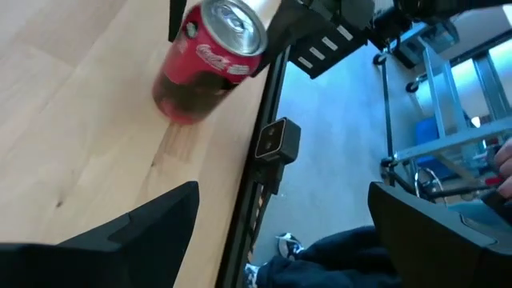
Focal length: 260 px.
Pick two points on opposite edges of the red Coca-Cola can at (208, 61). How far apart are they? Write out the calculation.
Real size ≈ 5.9 cm
Endpoints: (173, 44), (243, 78)
Size in the image = √((243 − 173)² + (78 − 44)²) = 78 px
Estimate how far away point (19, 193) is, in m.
0.185
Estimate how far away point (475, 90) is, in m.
2.249
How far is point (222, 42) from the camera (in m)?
0.177
